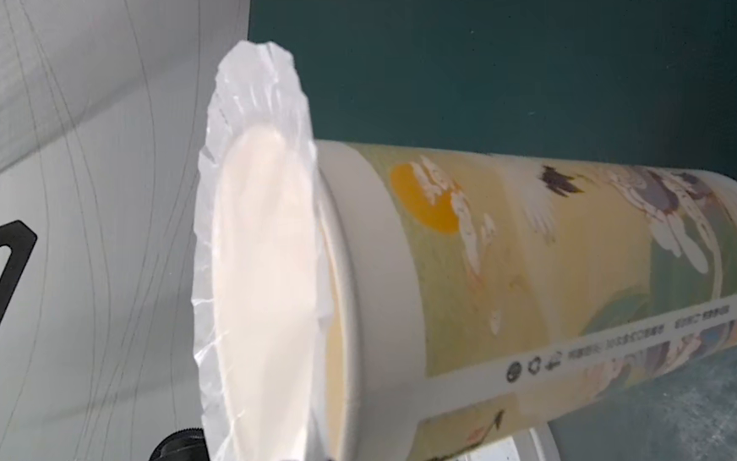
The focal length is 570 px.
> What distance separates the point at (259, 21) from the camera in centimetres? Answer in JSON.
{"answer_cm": 58.1}
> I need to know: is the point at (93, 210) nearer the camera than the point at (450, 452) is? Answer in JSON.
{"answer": false}
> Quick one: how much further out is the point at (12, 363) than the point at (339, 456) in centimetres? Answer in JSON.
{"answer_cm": 59.3}
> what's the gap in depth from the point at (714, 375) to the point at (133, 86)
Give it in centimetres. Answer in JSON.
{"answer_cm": 40.1}
